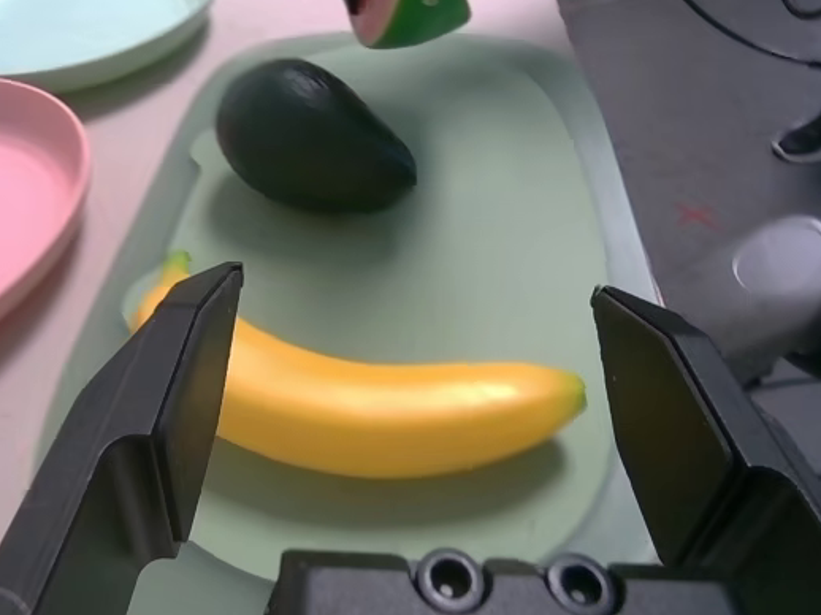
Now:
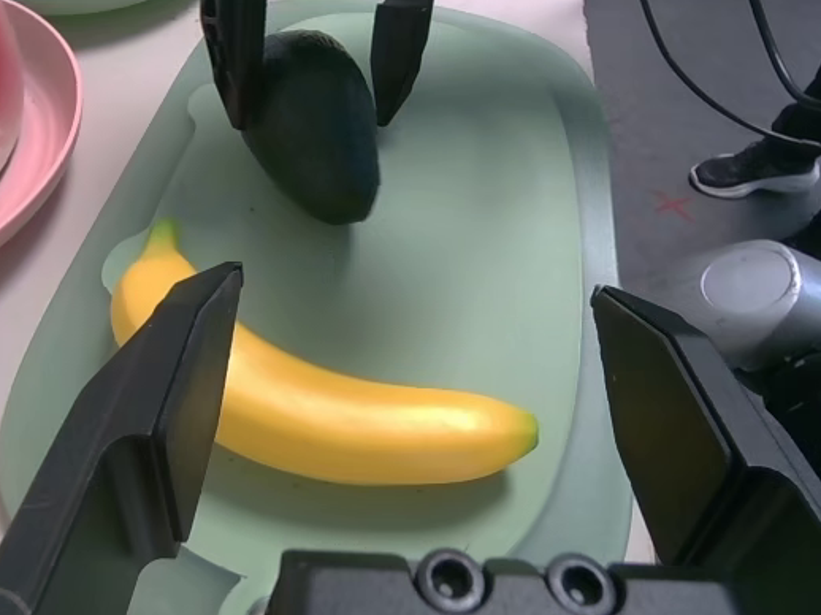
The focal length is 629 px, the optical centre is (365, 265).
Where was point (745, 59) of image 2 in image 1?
[737, 67]
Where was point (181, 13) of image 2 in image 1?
[176, 75]
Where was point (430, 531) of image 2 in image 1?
[487, 519]
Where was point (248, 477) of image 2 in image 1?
[288, 490]
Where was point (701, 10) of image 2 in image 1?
[683, 29]
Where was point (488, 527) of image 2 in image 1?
[549, 507]
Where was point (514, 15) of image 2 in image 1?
[494, 28]
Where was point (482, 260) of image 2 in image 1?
[499, 249]
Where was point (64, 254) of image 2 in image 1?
[83, 302]
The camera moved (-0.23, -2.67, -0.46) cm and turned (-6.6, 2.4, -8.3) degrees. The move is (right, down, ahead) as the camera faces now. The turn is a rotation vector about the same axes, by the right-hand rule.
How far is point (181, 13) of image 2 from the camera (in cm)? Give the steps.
Match in image 1: (176, 75)
Lens distortion: small
With the camera's turn undone = (176, 75) rotated by (6.6, -2.4, 8.3) degrees = (174, -40)
Disparity in y = -40 - 13 = -53 px
Pixels from centre = -40 - 265 = -305 px
Depth = (focal length · move down - pixels from centre · move ahead) / disparity = (629 · (-2.67) - (-305) · (-0.46)) / (-53) = (-1679.43 - 140.3) / (-53) = -1819.73 / (-53) = 34.3 cm
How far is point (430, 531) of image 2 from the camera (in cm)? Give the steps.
Match in image 1: (487, 519)
Lens distortion: small
With the camera's turn undone = (487, 519) rotated by (6.6, -2.4, 8.3) degrees = (425, 449)
Disparity in y = 449 - 531 = -82 px
Pixels from centre = 449 - 265 = 184 px
Depth = (focal length · move down - pixels from centre · move ahead) / disparity = (629 · (-2.67) - 184 · (-0.46)) / (-82) = (-1679.43 - (-84.64)) / (-82) = -1594.79 / (-82) = 19.4 cm
